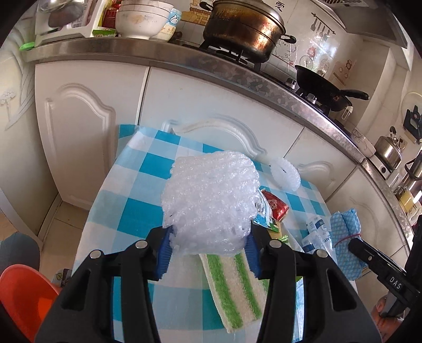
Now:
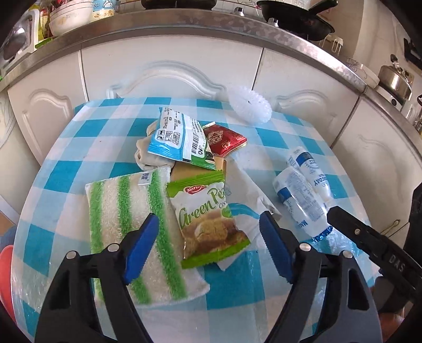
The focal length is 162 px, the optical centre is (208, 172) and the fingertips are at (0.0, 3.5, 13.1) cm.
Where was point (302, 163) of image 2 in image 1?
[318, 227]
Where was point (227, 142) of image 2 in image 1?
[280, 210]
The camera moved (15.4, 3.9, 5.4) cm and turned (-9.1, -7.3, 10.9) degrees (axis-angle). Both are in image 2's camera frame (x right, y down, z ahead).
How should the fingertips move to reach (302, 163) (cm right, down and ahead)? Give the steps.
In image 1: (318, 227)
Lens distortion: too large to triangulate
Depth by eye ~ 19.7 cm
Right of the camera ~ 13.0 cm
Down from the camera ~ -1.2 cm
Offset = (right, down, depth) - fingertips = (13.0, -1.2, 19.7) - (0.0, 3.5, 13.1) = (13.0, -4.7, 6.6) cm
Between the fingers? no
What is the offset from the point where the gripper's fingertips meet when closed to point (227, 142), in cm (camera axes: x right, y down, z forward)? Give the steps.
In image 1: (280, 210)
Lens distortion: too large to triangulate
Depth by eye ~ 21.3 cm
Right of the camera = (x - centre x) * depth / focal length = (227 - 208) * 21.3 / 162 = 2.5 cm
Down from the camera = (y - centre y) * depth / focal length = (142 - 172) * 21.3 / 162 = -3.9 cm
Offset = (right, down, depth) - fingertips = (2.5, -3.9, 21.3) - (0.0, 3.5, 13.1) = (2.5, -7.4, 8.2) cm
Between the fingers? no
